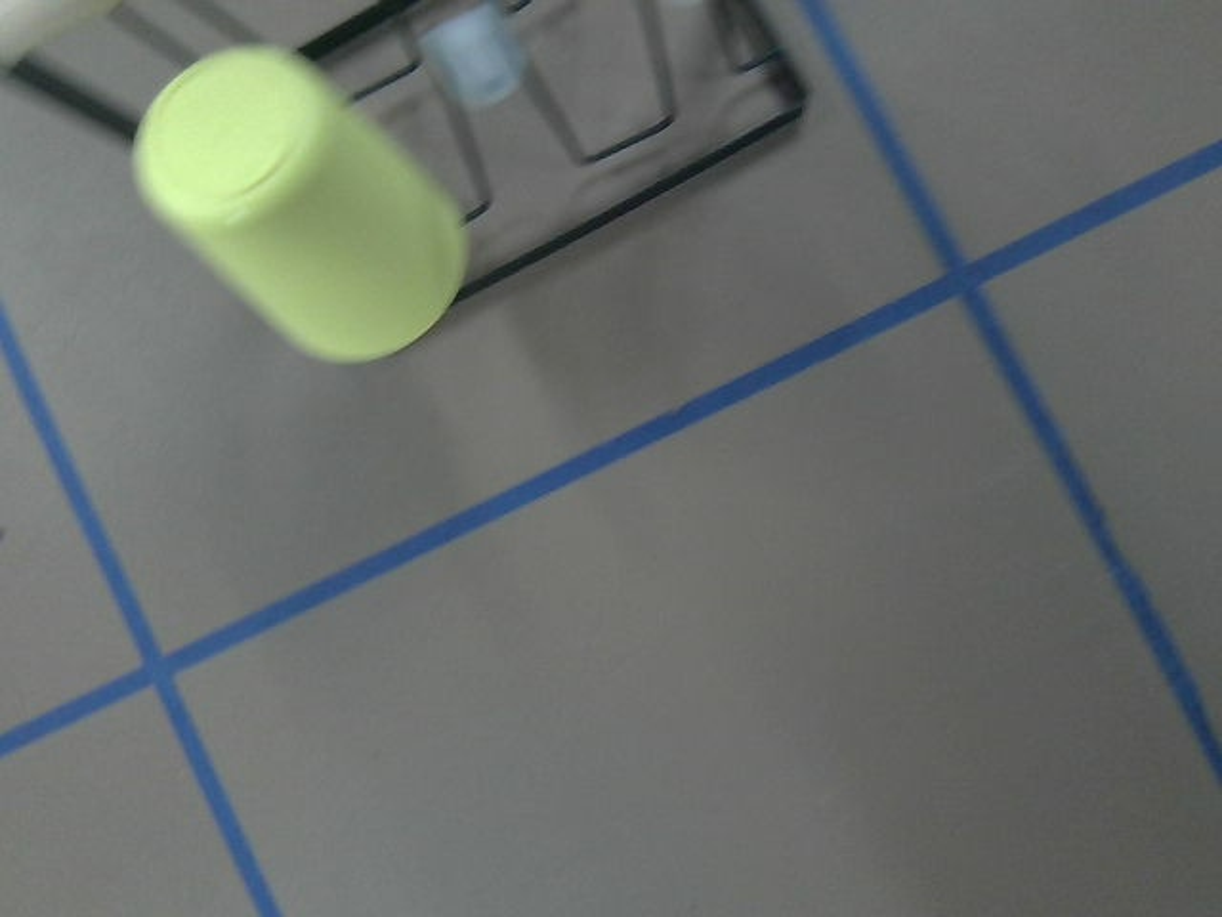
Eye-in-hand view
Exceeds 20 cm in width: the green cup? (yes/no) No
